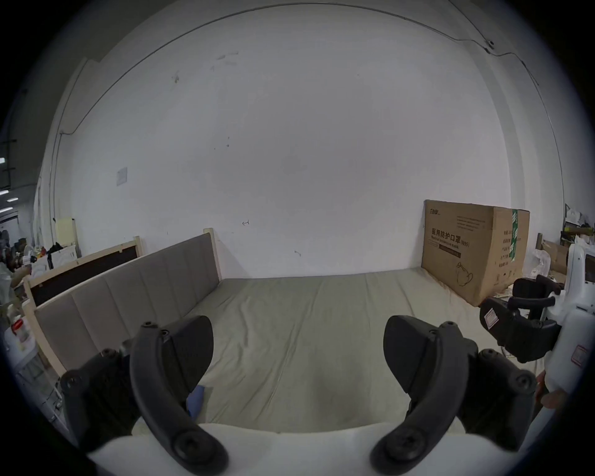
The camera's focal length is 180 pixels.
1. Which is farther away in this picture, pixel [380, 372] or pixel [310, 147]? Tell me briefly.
Pixel [310, 147] is the farther one.
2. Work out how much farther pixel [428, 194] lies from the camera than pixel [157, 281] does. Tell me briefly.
That's about 15.6 inches.
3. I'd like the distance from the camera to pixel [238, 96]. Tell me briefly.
Roughly 36.8 inches.
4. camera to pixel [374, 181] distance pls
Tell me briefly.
Looks like 40.0 inches.
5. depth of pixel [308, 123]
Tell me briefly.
37.9 inches or so.
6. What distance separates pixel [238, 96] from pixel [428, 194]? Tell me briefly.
Best guess: 59.5 inches.
